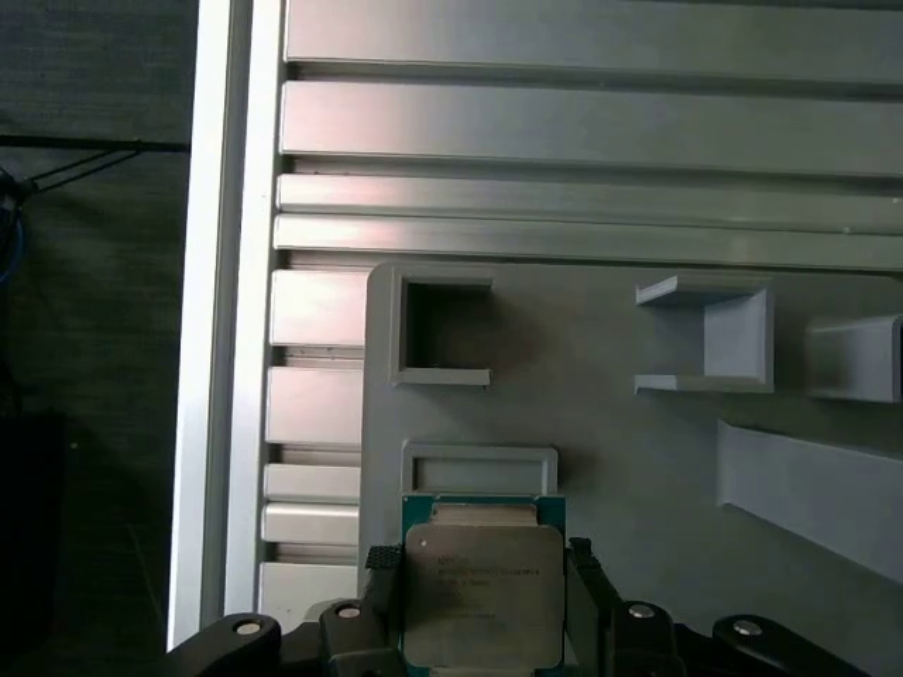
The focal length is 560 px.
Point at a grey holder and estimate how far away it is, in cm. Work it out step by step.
Position in the image: (735, 310)
Edge pixels: (704, 275), (704, 391)
Apparent size = 391 − 275 = 116 px
Physical size ≈ 3.8 cm
Distance from the camera = focal length × physical size ÷ apparent size = 560 × 3.8 ÷ 116 = 18.3 cm
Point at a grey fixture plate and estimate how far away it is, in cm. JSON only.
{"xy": [562, 334], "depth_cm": 22.3}
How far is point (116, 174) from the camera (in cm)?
111.1
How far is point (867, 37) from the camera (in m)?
0.23
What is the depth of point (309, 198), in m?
0.23
